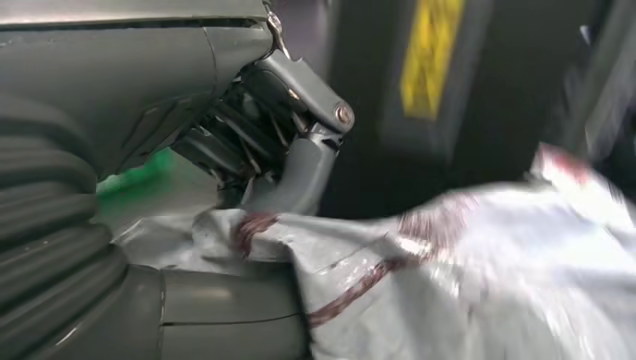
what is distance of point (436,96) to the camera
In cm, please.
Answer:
Roughly 21.2cm.
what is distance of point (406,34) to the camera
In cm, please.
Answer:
Roughly 21.0cm.
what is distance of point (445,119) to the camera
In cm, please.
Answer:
Roughly 21.4cm.
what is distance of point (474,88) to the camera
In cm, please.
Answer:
Roughly 20.2cm.
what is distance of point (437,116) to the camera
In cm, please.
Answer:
Roughly 21.6cm.
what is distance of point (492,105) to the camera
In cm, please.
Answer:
Roughly 20.0cm.
